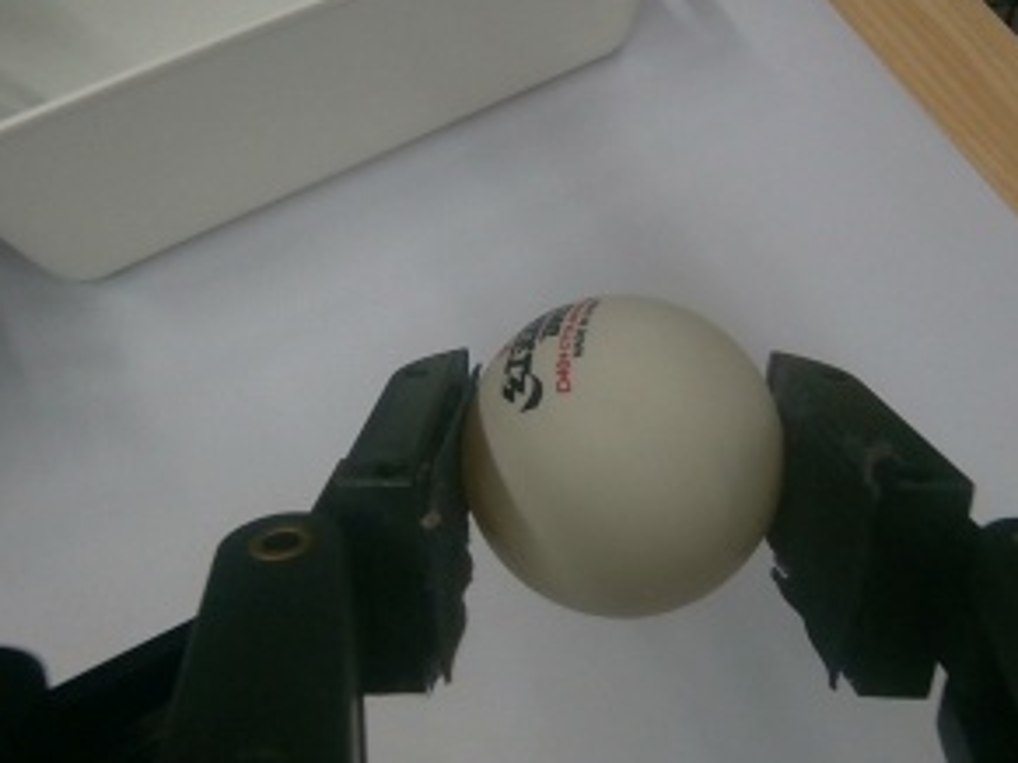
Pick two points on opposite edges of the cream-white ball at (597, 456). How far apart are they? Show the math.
Real size ≈ 3.7 cm
Endpoints: (467, 456), (781, 456)
Apparent size = 781 - 467 = 314 px
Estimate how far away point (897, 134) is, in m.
0.345
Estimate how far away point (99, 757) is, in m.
0.063
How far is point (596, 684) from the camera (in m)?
0.259
